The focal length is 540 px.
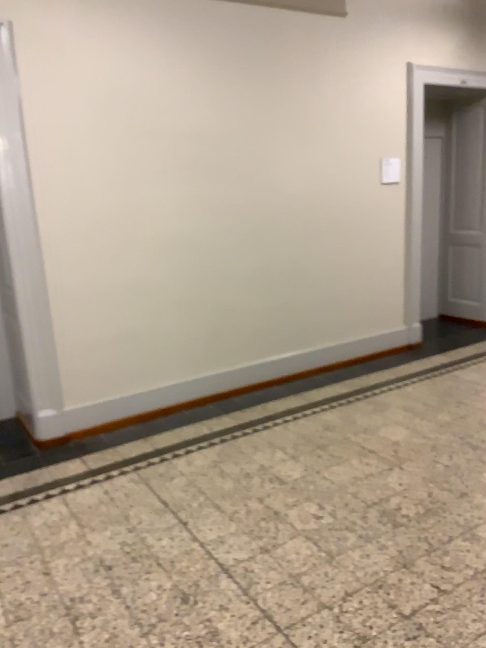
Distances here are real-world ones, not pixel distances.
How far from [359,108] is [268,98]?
2.98 ft

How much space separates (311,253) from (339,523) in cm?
246

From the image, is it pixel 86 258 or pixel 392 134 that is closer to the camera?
pixel 86 258

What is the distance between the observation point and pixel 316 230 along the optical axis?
14.6 feet

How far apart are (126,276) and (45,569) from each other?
6.25 feet

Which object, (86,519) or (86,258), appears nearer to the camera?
(86,519)

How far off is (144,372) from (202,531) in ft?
5.10

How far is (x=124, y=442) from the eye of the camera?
3.46 metres

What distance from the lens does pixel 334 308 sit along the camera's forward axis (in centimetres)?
468

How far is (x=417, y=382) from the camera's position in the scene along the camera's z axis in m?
4.24

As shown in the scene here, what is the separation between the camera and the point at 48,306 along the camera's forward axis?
3340 mm

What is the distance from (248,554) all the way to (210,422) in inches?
57.6

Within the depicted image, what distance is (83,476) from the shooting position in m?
3.05

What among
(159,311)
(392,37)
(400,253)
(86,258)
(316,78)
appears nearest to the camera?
(86,258)

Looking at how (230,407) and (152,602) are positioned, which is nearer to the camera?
(152,602)

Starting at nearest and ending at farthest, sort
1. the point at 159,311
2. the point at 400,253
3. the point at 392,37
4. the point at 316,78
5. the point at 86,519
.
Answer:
the point at 86,519
the point at 159,311
the point at 316,78
the point at 392,37
the point at 400,253

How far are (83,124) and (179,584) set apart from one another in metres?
2.64

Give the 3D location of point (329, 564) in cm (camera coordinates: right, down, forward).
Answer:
(36, 101, 222)

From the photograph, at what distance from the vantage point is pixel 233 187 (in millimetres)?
3971

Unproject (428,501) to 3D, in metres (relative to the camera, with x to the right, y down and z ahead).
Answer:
(0.90, 0.89, 2.63)

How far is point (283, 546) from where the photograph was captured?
2.35 metres

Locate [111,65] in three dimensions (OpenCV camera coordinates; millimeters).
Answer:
(-810, -1557, 3369)

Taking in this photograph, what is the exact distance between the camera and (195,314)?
3.98 metres
